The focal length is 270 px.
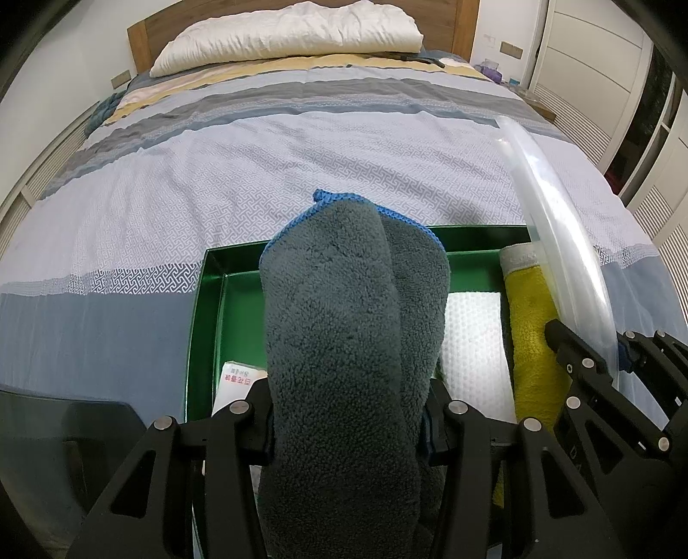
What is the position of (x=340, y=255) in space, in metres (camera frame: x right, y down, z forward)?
(-0.002, -0.012, 0.089)

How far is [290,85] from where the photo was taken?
45.1 centimetres

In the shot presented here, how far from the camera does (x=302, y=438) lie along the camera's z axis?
65 millimetres

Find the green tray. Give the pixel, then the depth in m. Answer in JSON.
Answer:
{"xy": [206, 301], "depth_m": 0.168}

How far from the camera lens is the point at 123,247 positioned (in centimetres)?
21.3

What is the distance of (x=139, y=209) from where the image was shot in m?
0.24

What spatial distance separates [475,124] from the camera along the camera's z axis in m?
0.36

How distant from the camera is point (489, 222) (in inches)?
8.96

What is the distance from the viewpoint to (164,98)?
55.0 centimetres

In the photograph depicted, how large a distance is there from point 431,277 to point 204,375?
0.15 meters

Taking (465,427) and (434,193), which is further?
(434,193)

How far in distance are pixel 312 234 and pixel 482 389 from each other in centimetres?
12.5

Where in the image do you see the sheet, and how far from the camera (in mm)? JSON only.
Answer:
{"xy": [554, 240], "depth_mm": 140}

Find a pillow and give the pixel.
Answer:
[292, 34]

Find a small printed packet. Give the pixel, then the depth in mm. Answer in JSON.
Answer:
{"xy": [239, 379], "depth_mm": 129}

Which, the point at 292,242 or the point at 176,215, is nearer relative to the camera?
the point at 292,242

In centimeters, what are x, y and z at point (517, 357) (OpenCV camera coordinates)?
(11.4, 4.5, 14.6)

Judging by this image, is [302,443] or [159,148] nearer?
[302,443]

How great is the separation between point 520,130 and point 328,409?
0.28 meters

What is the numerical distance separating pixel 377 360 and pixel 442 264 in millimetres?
51

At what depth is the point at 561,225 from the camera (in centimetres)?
14.0
